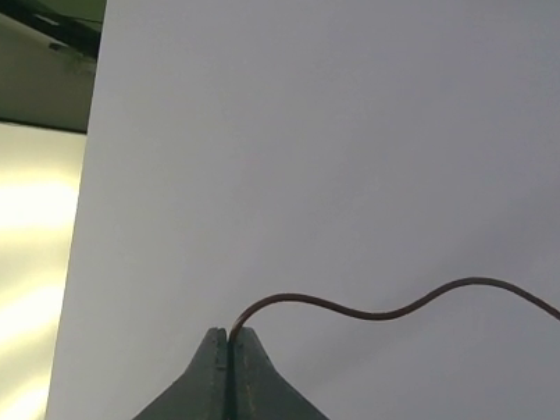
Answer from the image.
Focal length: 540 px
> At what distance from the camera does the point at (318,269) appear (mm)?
774mm
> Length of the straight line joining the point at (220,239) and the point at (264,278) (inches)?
3.4in
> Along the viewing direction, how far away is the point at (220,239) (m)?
0.782m
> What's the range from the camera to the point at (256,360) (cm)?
10.7cm
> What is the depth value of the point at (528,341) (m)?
0.759m
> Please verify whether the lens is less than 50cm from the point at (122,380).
No
